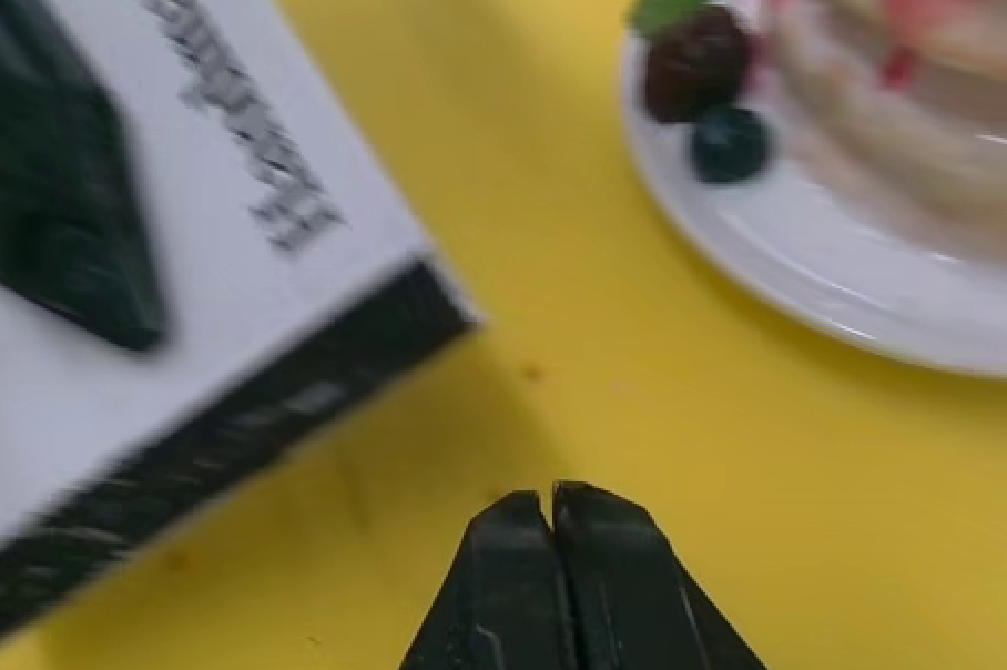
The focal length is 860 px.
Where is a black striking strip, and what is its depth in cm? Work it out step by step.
Location: (411, 318)
Opposite edges: (173, 431), (217, 495)
Apparent size = sqrt((217 - 173)**2 + (495 - 431)**2) = 78 px
True size ~ 1.0 cm
Distance from the camera = focal length * true size / apparent size = 860 * 1.0 / 78 = 11.0 cm
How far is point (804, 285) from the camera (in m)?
0.137
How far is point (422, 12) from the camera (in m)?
0.186
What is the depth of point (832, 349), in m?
0.141
